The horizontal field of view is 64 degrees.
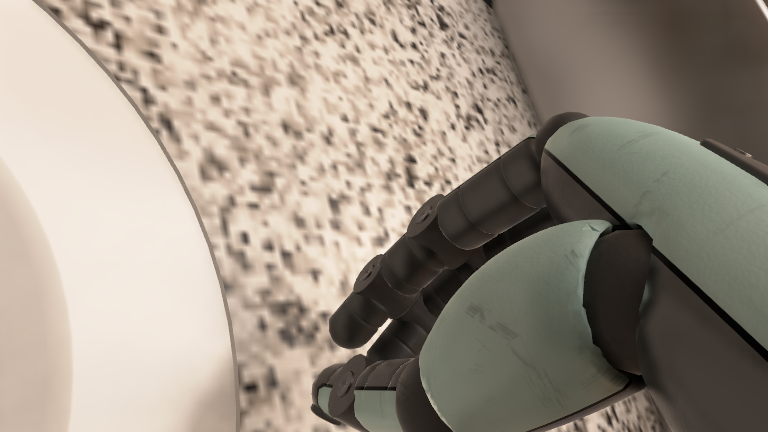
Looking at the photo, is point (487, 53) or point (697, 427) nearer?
point (697, 427)

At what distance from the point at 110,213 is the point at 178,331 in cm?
3.5

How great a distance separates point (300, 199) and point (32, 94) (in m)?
0.093

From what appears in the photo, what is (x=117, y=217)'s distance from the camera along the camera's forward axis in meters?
0.156

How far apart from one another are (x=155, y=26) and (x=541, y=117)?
238 millimetres

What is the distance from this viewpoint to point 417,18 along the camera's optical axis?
0.339m

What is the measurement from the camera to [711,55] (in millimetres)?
304

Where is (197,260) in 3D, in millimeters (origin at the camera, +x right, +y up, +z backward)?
(-50, -12, -164)

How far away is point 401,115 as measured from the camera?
288 millimetres

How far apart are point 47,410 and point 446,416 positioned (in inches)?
3.56

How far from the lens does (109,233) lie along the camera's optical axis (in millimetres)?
153

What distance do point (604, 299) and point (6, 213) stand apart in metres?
0.135

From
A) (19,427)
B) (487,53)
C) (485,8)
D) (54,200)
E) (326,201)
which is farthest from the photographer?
(485,8)

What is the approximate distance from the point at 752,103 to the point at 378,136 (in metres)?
0.179

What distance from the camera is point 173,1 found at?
225 millimetres

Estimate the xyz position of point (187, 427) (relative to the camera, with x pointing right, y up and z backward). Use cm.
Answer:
(-4.6, -5.0, -14.4)

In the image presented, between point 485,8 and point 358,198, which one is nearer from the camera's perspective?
point 358,198

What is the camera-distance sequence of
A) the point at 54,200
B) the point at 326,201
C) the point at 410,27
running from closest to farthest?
1. the point at 54,200
2. the point at 326,201
3. the point at 410,27

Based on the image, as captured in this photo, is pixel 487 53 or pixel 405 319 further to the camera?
pixel 487 53

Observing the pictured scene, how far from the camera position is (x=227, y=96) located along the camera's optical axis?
22.2cm

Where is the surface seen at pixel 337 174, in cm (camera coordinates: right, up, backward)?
(-1.8, 1.6, -24.1)

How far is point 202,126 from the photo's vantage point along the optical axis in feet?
0.684

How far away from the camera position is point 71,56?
0.167 meters
